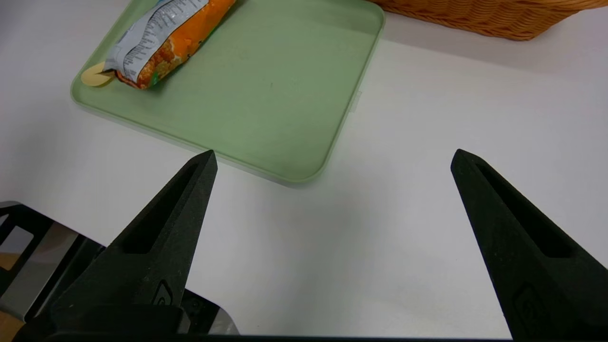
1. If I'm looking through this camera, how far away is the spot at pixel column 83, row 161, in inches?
I'd estimate 15.5 inches.
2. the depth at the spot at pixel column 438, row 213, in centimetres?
Approximately 31.3 centimetres.
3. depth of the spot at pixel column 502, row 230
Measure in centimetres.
8.6 centimetres, roughly.
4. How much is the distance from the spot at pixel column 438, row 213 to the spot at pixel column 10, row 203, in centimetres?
Straight line: 51.9 centimetres.
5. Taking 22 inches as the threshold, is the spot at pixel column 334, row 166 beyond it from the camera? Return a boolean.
false
